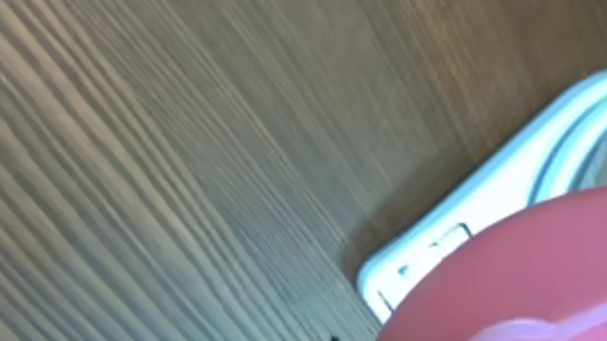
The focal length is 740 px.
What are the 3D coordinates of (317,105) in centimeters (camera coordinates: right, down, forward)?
(0.7, -2.9, 33.2)

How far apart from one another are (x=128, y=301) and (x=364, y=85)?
14.1 cm

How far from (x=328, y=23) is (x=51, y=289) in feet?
0.521

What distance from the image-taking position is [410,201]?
37.5cm

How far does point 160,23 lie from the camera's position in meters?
0.290

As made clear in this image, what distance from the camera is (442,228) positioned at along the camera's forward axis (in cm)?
36.2

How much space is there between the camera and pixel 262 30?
30.9cm

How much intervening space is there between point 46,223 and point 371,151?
0.481 ft

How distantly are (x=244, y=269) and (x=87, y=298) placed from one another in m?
0.069

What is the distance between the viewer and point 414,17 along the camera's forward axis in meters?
0.338

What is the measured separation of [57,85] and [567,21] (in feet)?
0.836

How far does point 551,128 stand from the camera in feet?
1.218

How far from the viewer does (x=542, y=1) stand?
366 millimetres

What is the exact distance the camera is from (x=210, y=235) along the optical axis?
333mm

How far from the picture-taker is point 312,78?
1.071 ft

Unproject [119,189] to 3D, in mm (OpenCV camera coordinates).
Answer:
(-74, 7, 307)

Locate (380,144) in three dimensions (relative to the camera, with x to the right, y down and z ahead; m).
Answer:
(0.038, -0.013, 0.355)

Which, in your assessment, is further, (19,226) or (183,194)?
(183,194)

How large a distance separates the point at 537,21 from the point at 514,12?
16mm
